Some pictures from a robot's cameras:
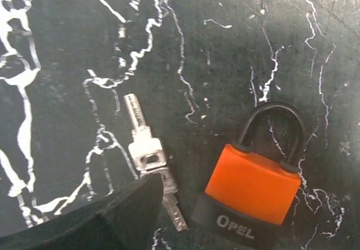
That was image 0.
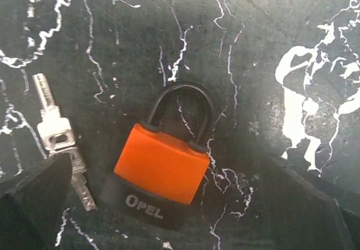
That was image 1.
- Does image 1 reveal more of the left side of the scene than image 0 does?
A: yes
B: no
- B: no
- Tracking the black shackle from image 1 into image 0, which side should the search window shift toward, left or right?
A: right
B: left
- A: right
